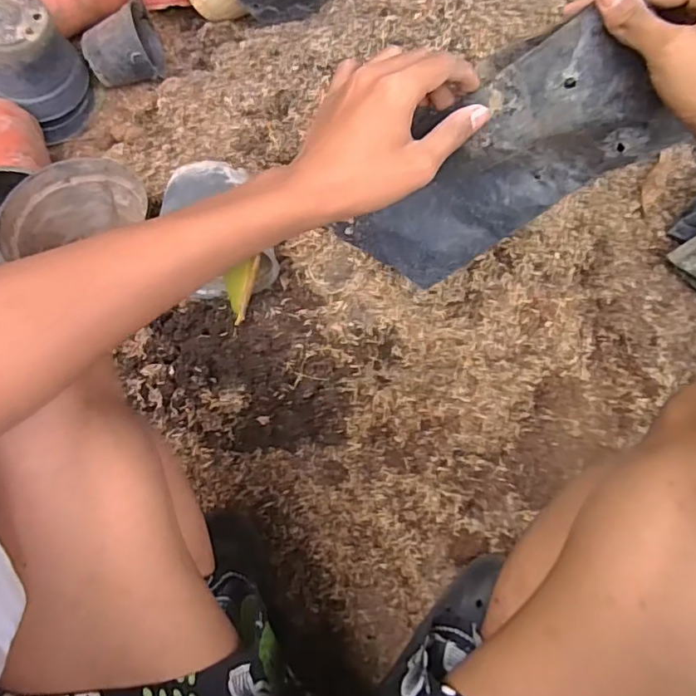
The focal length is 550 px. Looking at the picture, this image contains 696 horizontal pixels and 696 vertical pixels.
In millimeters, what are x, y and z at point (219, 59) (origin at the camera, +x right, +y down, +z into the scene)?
(-154, -345, 612)

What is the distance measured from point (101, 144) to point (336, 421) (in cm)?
45.1

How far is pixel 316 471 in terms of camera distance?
594 millimetres

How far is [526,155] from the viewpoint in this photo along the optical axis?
0.393 m

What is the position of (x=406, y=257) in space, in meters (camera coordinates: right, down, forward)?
(0.045, -0.075, 0.447)

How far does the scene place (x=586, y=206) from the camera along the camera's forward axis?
2.055 feet

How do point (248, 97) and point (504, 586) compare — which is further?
point (248, 97)

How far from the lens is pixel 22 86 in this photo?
557 millimetres

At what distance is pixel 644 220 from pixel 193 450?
0.584m

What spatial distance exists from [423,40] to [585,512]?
441 millimetres

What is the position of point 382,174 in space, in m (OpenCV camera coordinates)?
(0.018, -0.099, 0.305)

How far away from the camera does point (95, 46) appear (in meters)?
0.597

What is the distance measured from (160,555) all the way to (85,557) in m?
0.041

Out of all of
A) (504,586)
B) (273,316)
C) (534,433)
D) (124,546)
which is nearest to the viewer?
(124,546)

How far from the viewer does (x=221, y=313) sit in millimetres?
569

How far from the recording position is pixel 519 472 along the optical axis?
24.51 inches

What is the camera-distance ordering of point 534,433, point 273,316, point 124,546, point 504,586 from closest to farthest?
point 124,546
point 504,586
point 273,316
point 534,433

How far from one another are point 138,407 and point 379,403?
0.810 feet

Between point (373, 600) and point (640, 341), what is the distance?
0.402 meters

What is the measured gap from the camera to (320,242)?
0.582m

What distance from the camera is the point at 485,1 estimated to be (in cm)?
56.6

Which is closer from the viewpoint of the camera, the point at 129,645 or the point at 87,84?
the point at 129,645

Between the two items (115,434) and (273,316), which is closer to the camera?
(115,434)
